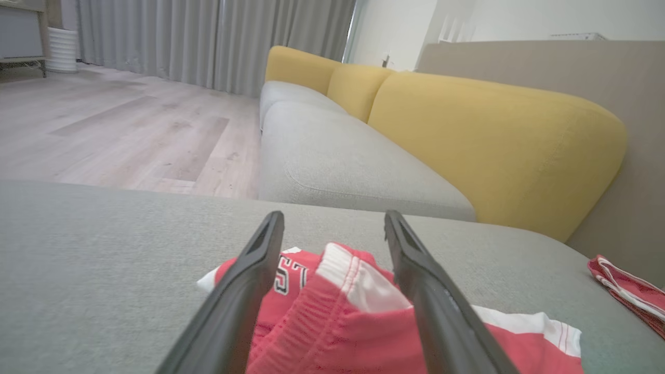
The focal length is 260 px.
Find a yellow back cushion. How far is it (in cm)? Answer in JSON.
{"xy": [522, 144], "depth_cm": 65.1}
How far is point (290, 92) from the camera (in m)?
1.767
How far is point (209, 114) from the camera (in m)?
2.082
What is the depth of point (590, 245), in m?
0.721
